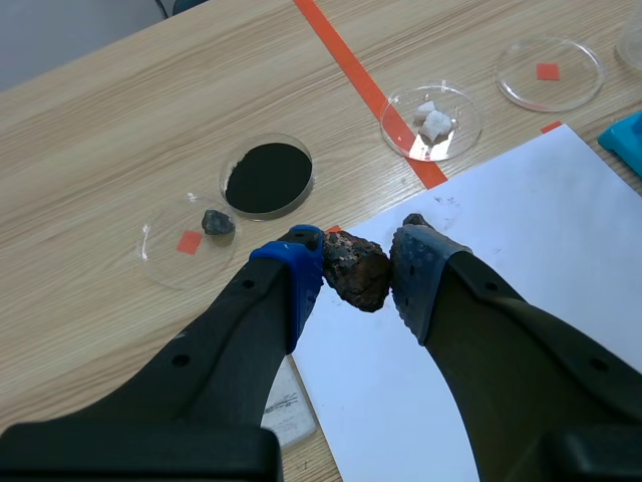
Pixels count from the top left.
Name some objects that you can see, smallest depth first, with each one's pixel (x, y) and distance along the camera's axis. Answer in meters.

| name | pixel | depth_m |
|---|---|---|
| white paper sheet | [564, 230] | 0.304 |
| dark gray stone | [214, 222] | 0.342 |
| orange tape strip | [429, 174] | 0.344 |
| white chunk | [436, 124] | 0.348 |
| clear petri dish | [174, 250] | 0.353 |
| orange tape strip | [190, 241] | 0.354 |
| white chunk | [420, 113] | 0.360 |
| black powder dish | [268, 177] | 0.366 |
| clear petri dish | [399, 129] | 0.369 |
| clear petri dish | [542, 73] | 0.371 |

